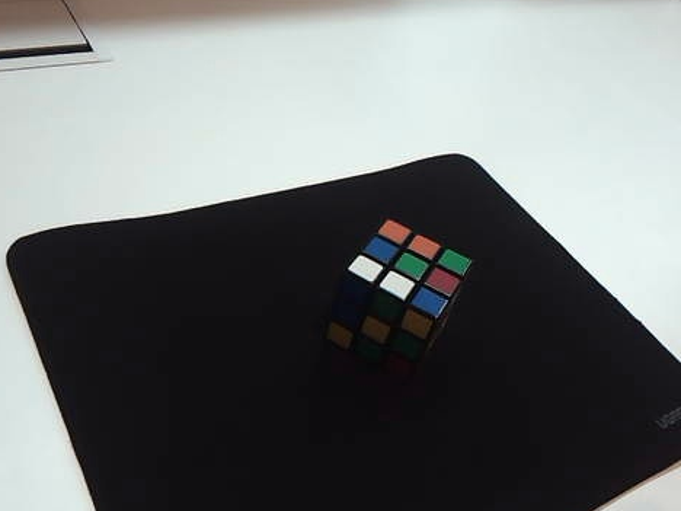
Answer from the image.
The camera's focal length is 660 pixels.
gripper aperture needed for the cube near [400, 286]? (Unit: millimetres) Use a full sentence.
The physical width of the cube near [400, 286] comes out to 58 mm.
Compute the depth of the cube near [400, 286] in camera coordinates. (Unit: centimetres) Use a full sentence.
The cube near [400, 286] has a depth from the camera of 35.0 cm.
